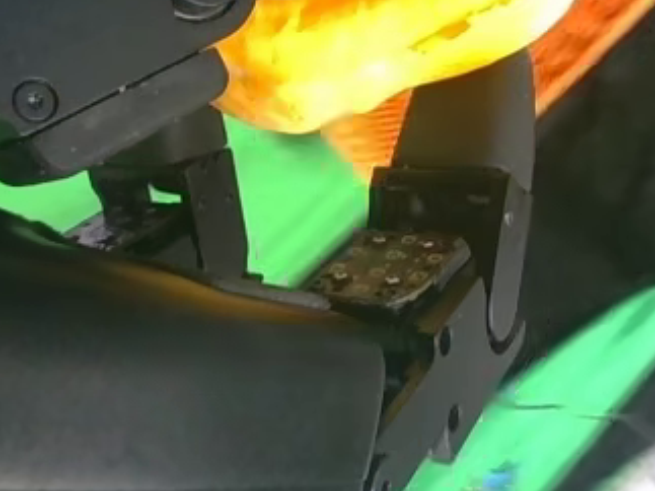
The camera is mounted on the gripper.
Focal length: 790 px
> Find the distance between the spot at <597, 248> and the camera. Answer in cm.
~87.7cm
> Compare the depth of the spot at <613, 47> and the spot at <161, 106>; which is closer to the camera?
The spot at <161, 106>
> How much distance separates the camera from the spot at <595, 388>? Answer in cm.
~93.6cm
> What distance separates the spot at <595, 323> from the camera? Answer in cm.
~84.3cm
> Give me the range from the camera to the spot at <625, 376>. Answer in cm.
~97.1cm
